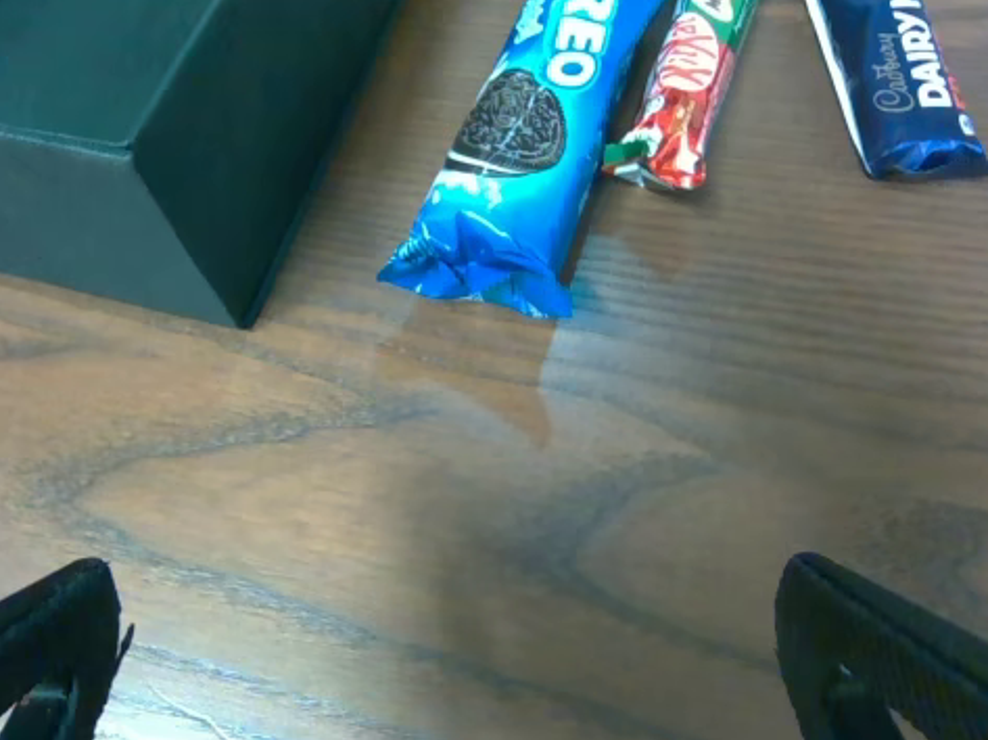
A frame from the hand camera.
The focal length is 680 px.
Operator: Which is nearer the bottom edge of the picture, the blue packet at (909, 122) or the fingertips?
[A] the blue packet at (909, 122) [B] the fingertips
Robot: [B] the fingertips
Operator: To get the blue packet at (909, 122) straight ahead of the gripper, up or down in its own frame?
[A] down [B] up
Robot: [B] up
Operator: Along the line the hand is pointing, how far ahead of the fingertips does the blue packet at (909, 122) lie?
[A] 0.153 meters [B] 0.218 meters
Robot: [A] 0.153 meters
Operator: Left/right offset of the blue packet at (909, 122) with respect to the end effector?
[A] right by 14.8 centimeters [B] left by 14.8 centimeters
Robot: [A] right by 14.8 centimeters
